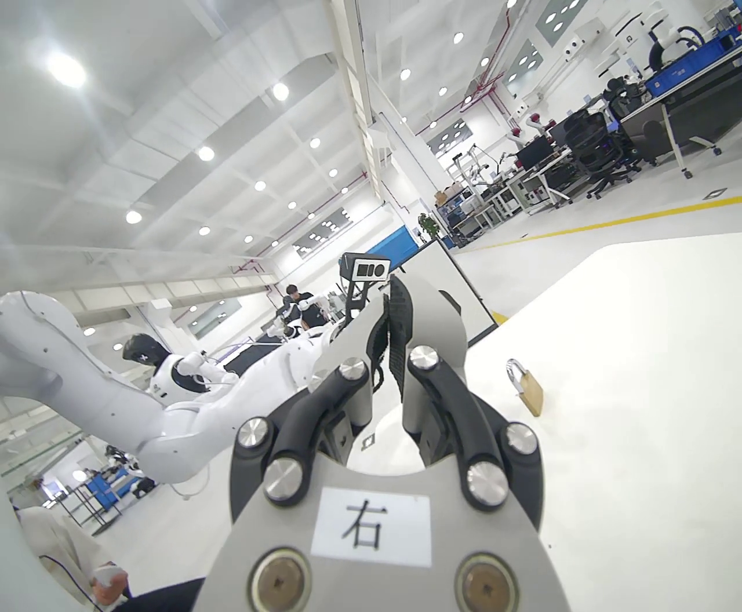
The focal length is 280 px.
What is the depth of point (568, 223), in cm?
340.6
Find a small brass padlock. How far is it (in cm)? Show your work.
Pixel: (526, 388)
Endpoints: (507, 361), (542, 408)
Size in pixels = √((542 - 507)² + (408 - 361)²) = 59 px
Physical size ≈ 6.4 cm
Depth = focal length × physical size / size in pixels = 280 × 6.4 / 59 = 30.4 cm
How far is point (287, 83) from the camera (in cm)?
320.8
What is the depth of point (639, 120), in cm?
289.1
